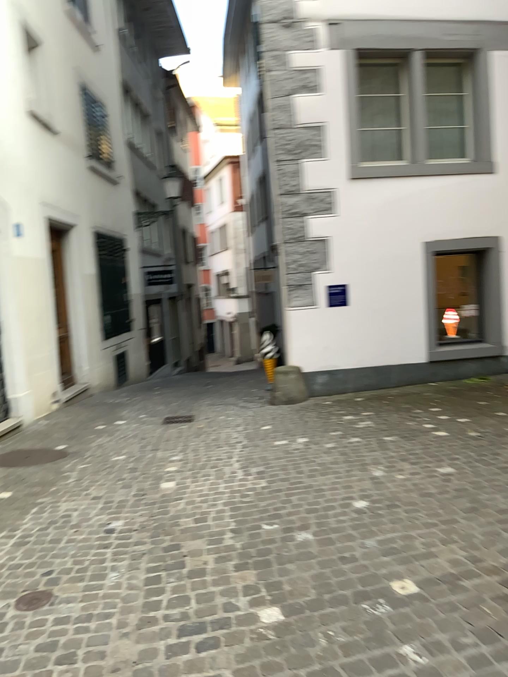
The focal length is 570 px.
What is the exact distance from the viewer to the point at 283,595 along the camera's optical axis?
245 centimetres

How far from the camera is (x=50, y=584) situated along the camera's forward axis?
2.74 meters

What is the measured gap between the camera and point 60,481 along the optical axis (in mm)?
4391

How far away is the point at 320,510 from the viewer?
3.34m

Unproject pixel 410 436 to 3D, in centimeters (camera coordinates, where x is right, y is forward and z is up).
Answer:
(131, 470, -87)

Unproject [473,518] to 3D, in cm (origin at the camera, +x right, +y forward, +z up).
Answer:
(117, 301, -100)

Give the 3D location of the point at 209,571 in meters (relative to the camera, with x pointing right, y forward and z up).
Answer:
(-0.21, 2.74, -1.17)

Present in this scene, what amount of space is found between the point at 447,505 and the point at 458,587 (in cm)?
89

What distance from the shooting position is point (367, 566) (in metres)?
2.61

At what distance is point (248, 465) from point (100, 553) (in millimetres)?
1578

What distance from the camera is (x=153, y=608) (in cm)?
246

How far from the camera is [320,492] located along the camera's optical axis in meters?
3.65

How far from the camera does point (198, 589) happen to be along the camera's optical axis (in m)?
2.58

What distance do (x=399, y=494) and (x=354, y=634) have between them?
1.42m

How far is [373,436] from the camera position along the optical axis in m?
4.85
